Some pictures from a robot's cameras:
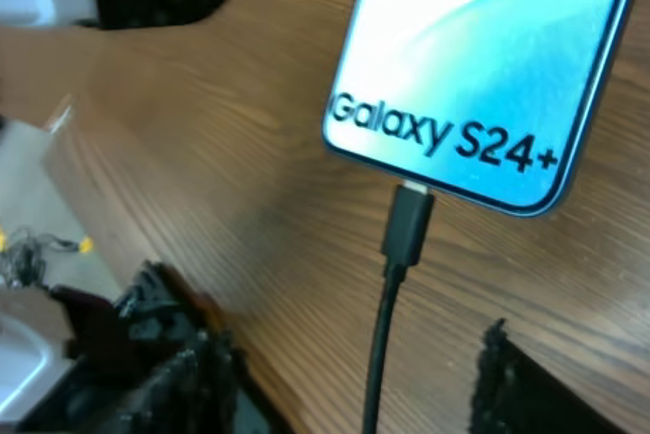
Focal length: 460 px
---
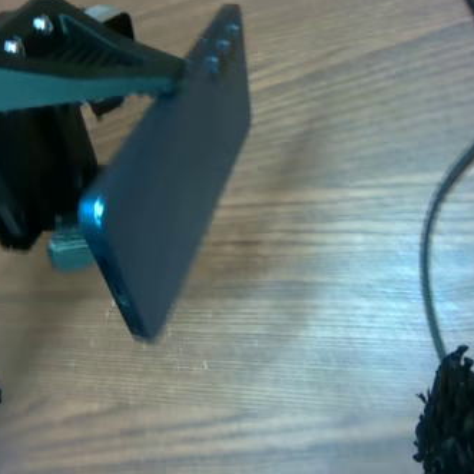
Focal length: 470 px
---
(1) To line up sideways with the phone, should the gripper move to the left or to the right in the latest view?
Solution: Left.
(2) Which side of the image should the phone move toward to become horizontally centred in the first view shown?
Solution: Left.
